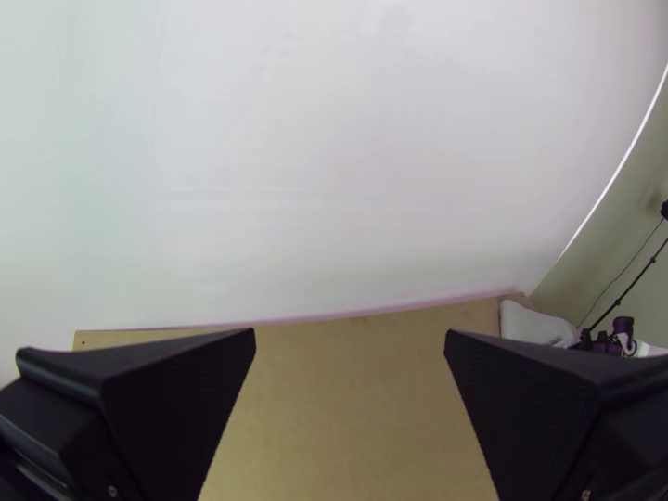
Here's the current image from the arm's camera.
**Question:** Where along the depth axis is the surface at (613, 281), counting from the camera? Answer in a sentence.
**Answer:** It's about 123.8 centimetres away.

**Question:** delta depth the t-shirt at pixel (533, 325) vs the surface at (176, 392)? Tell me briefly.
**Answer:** Roughly 70.2 centimetres farther from the camera.

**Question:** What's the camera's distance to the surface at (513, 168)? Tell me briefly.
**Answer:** Close to 56.5 centimetres.

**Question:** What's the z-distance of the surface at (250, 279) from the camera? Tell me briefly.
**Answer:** 52.8 centimetres, roughly.

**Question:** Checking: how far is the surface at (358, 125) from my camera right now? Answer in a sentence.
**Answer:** Its depth is about 40.3 centimetres.

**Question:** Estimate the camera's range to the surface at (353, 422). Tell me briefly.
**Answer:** 49.5 centimetres.

